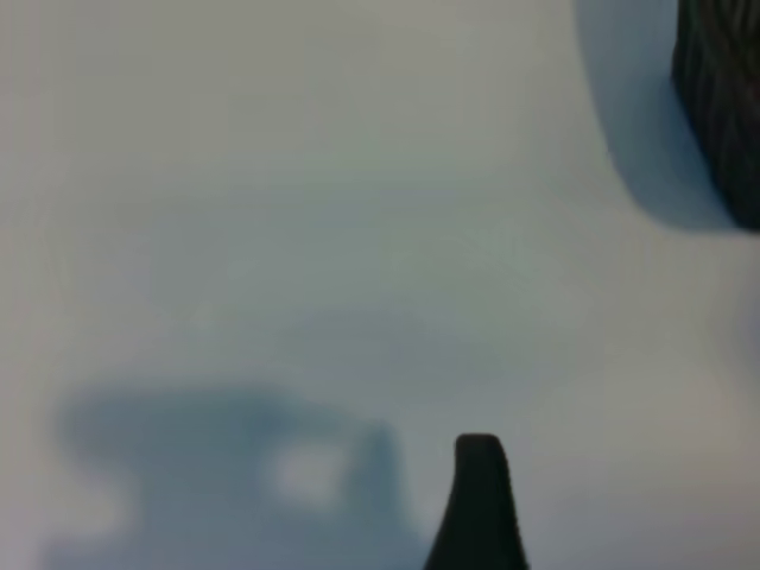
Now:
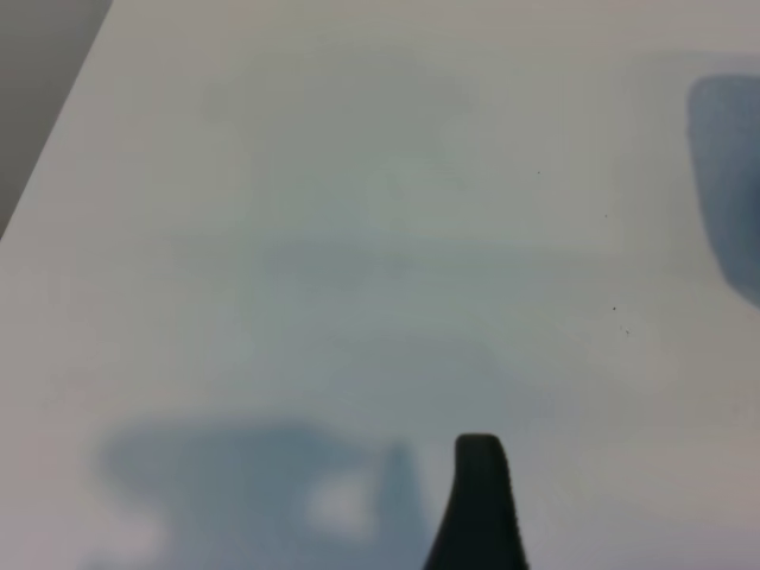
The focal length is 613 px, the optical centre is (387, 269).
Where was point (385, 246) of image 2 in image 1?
[296, 206]
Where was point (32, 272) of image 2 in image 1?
out of view
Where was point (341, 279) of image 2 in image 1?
[253, 252]
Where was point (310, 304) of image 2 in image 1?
[223, 285]
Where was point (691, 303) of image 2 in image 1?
[624, 217]
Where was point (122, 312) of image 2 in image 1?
[11, 330]
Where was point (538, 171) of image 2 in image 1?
[451, 95]
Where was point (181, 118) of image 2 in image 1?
[38, 89]
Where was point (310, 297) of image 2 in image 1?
[222, 277]
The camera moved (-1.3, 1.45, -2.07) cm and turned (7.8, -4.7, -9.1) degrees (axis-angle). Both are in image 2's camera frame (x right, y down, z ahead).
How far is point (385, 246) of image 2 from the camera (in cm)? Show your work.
In image 1: (296, 206)
Lens distortion: small
Without the rotation = (296, 206) rotated by (-7.8, 4.7, 9.1) degrees = (351, 280)
Parallax in x = 351 − 385 = -34 px
Pixels from centre = 351 − 387 = -36 px
Depth = (focal length × move right − pixels from centre × move ahead) ÷ parallax = (613 × (-1.3) − (-36) × (-2.07)) ÷ (-34) = (-796.9 − 74.52) ÷ (-34) = -871.42 ÷ (-34) = 25.6 cm
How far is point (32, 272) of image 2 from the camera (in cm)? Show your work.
In image 1: out of view, so can't triangulate
Estimated depth ≈ 25.2 cm
